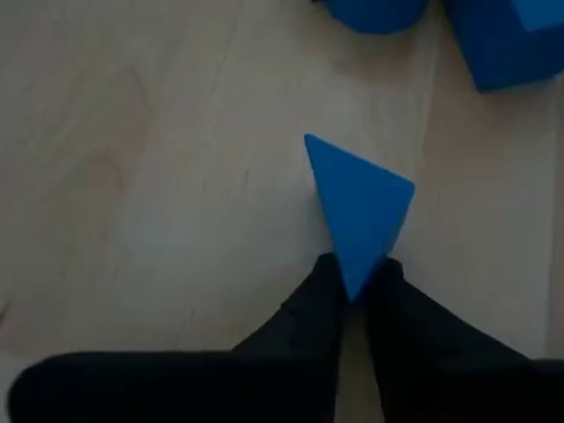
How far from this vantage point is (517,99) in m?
0.114

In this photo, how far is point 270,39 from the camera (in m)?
0.122

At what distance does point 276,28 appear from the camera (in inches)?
4.86

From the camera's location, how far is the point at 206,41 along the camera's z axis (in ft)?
0.404

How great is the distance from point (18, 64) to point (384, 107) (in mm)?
113

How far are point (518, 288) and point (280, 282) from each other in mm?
65

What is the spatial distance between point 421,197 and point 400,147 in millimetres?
17

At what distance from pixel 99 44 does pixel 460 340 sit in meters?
0.131

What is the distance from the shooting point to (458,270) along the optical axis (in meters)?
0.101

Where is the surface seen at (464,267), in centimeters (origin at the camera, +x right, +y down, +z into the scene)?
(5.1, 1.5, 10.1)

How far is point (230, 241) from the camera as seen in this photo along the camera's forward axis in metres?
0.106

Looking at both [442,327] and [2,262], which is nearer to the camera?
[442,327]

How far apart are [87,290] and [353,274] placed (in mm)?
70

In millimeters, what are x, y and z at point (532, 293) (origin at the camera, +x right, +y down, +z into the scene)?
(69, 22, 98)

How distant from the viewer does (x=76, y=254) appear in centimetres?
10.7

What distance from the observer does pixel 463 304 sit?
9.8 centimetres

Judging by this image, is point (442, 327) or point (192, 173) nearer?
point (442, 327)

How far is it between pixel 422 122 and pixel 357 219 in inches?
1.89

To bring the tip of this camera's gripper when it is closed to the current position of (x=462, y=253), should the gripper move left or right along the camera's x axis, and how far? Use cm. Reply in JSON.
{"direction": "right", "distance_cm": 3.0}

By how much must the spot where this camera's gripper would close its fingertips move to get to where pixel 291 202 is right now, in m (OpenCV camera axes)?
(-0.017, -0.021, 0.001)

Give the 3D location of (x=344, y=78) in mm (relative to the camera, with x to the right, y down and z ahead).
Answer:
(20, -42, 118)

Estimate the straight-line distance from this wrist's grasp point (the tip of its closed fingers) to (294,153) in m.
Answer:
0.040

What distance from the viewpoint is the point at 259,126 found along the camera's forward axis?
11.5cm
